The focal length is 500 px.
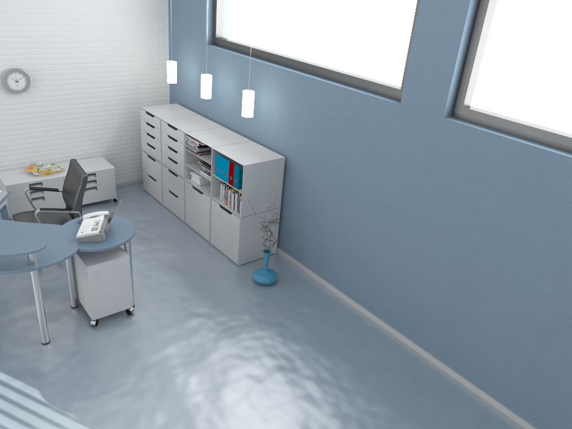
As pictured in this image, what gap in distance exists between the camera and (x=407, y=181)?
4.00m

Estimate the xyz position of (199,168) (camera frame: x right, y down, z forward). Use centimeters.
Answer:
(-98, -52, 561)

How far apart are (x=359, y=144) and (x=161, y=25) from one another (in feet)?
11.5

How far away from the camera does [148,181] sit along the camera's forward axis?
660cm

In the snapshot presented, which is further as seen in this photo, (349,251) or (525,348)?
(349,251)

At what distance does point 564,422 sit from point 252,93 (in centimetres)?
377

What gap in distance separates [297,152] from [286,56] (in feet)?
3.15

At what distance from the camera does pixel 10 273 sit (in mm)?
3565

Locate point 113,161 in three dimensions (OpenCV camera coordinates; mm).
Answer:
(-2312, -716, 6647)

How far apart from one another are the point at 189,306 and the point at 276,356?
3.31 feet

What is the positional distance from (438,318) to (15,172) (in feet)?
16.1

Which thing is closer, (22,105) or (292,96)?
(292,96)

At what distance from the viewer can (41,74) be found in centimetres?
567

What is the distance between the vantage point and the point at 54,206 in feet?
19.4

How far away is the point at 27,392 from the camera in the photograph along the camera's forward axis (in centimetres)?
355

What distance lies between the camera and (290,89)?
485 cm

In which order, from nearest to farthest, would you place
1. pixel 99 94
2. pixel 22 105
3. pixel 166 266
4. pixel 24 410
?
pixel 24 410 → pixel 166 266 → pixel 22 105 → pixel 99 94

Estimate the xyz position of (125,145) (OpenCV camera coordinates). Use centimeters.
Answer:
(-216, -93, 667)

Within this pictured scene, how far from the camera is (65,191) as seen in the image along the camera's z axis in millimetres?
5045

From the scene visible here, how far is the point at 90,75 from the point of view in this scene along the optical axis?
602 cm

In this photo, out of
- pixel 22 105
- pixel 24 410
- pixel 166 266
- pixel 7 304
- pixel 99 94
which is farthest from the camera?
pixel 99 94

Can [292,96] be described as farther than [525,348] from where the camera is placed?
Yes

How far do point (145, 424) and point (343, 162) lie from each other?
2662 millimetres
